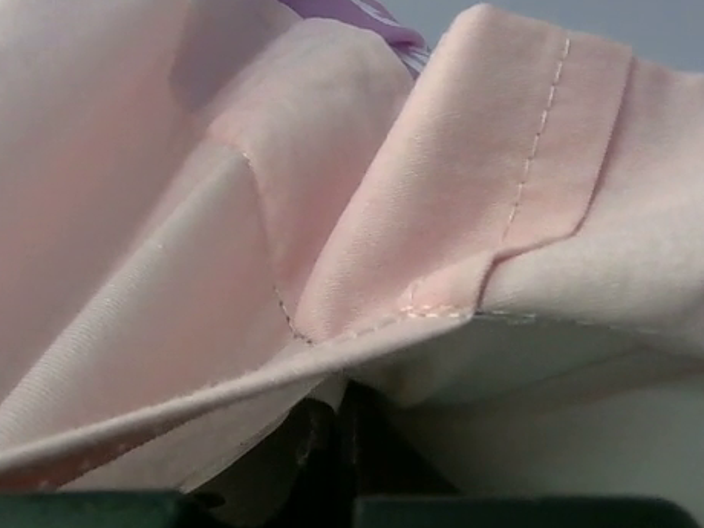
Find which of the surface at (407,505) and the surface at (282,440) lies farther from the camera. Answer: The surface at (282,440)
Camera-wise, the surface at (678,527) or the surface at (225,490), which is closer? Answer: The surface at (678,527)
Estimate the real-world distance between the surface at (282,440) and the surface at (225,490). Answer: Roughly 2.2 cm
